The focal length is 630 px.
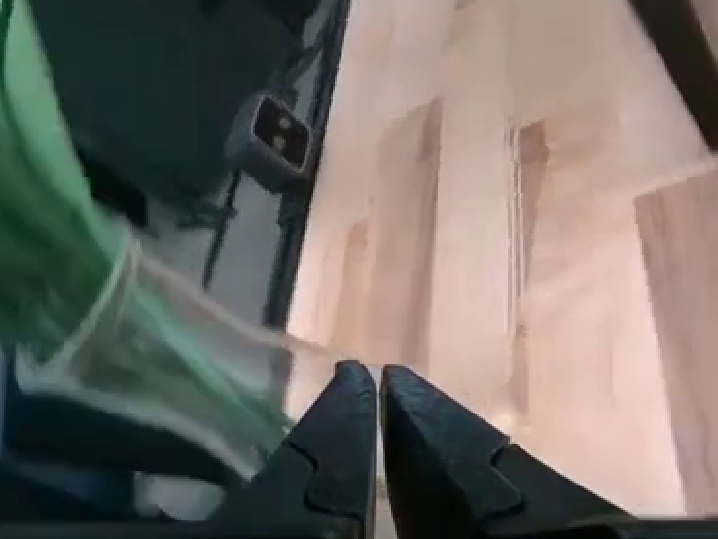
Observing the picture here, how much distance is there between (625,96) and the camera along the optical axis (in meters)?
0.26

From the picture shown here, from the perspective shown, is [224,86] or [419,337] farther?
[224,86]

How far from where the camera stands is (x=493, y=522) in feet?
0.19

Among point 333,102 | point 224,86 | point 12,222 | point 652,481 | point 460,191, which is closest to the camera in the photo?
point 12,222

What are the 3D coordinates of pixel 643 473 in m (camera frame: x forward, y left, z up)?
(0.184, -0.082, -0.059)

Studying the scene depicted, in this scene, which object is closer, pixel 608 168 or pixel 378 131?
pixel 608 168

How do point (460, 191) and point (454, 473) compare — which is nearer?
point (454, 473)

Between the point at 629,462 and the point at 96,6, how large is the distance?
2395 mm

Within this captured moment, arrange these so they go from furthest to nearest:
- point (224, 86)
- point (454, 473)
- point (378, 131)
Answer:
point (224, 86), point (378, 131), point (454, 473)

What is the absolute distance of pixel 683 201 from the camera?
222mm

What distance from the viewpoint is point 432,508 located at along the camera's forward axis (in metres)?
0.07

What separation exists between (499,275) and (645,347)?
2.70 inches

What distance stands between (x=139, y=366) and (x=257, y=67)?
255.8 cm

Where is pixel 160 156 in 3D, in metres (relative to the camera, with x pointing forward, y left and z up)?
(2.351, 0.758, 0.429)

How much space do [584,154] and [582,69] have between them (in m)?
0.05

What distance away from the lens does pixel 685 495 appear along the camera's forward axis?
0.17 metres

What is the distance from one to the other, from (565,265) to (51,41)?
2.28 metres

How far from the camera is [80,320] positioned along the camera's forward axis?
0.15 metres

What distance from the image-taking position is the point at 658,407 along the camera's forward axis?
0.19 metres

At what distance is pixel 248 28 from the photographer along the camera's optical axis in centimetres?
249.6

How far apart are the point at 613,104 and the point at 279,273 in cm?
19.7

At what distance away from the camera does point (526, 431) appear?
0.21 metres

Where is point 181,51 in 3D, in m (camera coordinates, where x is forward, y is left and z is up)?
(2.341, 0.673, 0.824)
